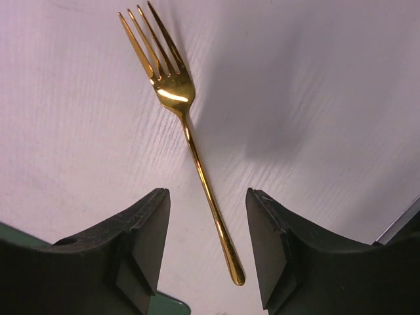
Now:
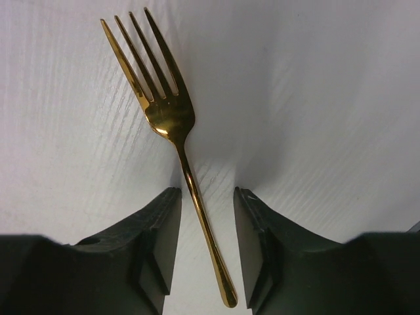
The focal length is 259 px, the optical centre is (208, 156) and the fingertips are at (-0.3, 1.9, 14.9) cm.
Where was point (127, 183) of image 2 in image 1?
[143, 154]
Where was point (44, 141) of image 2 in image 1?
[81, 117]
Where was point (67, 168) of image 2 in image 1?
[97, 140]
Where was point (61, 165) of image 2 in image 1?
[92, 137]
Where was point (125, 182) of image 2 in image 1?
[141, 153]
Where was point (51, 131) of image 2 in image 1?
[86, 109]
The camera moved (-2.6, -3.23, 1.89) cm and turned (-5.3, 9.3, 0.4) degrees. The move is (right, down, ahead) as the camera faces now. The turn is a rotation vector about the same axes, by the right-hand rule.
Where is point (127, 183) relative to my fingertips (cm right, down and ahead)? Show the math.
Match in image 1: (143, 154)
Lens distortion: small
With the camera's turn undone = (143, 154) rotated by (5.3, -9.3, -0.4) degrees = (95, 130)
Disparity in y = 130 - 183 = -53 px
Pixels from centre = 130 - 156 = -26 px
Depth = (focal length * move down - pixels from centre * move ahead) / disparity = (259 * (-3.23) - (-26) * 1.89) / (-53) = (-836.57 - (-49.14)) / (-53) = -787.43 / (-53) = 14.9 cm
Right of the camera = (x - centre x) * depth / focal length = (127 - 208) * 14.9 / 259 = -4.7 cm
Down from the camera = (y - centre y) * depth / focal length = (183 - 156) * 14.9 / 259 = 1.6 cm
From the fingertips = (right, down, depth) - fingertips = (-4.7, 1.6, 14.9) - (-0.3, 1.9, 14.9) = (-4.4, -0.3, 0.0) cm
Is that point where the fingertips would close? maybe
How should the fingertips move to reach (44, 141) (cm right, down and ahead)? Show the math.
Match in image 1: (81, 117)
Lens distortion: small
With the camera's turn undone = (81, 117) rotated by (5.3, -9.3, -0.4) degrees = (20, 88)
Disparity in y = 88 - 141 = -53 px
Pixels from centre = 88 - 156 = -68 px
Depth = (focal length * move down - pixels from centre * move ahead) / disparity = (259 * (-3.23) - (-68) * 1.89) / (-53) = (-836.57 - (-128.52)) / (-53) = -708.05 / (-53) = 13.4 cm
Right of the camera = (x - centre x) * depth / focal length = (44 - 208) * 13.4 / 259 = -8.5 cm
Down from the camera = (y - centre y) * depth / focal length = (141 - 156) * 13.4 / 259 = -0.8 cm
From the fingertips = (right, down, depth) - fingertips = (-8.5, -0.8, 13.4) - (-0.3, 1.9, 14.9) = (-8.2, -2.7, -1.5) cm
Is that point where the fingertips would close? no
